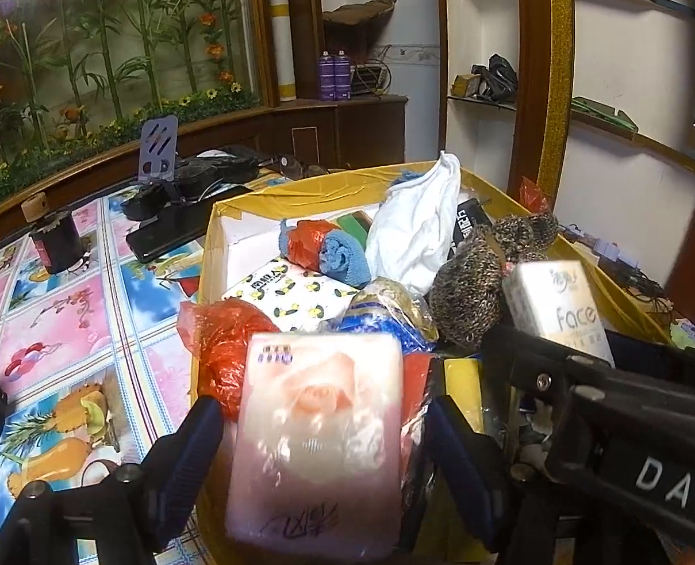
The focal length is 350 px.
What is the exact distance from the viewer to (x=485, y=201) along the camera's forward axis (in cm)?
29.2

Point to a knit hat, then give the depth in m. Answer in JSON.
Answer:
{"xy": [471, 286], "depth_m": 0.147}

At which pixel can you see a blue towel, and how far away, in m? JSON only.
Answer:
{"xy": [341, 258], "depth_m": 0.204}

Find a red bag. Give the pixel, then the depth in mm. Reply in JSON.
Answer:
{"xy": [230, 344], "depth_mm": 150}

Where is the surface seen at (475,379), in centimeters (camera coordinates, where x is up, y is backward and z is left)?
(-3.8, -13.0, -5.1)

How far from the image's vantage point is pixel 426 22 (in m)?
1.201

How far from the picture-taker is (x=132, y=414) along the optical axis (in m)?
0.166

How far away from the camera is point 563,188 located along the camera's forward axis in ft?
3.383

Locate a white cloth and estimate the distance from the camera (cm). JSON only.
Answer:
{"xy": [418, 224], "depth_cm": 21.7}

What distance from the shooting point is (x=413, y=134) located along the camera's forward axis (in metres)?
1.560

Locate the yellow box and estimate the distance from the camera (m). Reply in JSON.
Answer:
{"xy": [614, 298], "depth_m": 0.171}

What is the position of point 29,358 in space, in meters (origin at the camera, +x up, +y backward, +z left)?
(-0.057, -0.196, 0.258)

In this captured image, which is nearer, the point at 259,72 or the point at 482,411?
the point at 482,411

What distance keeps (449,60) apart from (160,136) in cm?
104.2

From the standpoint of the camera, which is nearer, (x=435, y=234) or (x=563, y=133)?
(x=435, y=234)

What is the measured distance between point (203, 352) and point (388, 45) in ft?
5.696

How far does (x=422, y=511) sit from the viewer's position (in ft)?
0.341

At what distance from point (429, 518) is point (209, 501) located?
0.257 feet

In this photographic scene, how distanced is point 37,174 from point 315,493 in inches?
54.79

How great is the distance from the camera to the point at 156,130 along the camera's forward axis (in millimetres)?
342

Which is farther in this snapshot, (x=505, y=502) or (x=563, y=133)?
(x=563, y=133)

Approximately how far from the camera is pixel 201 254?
310 mm
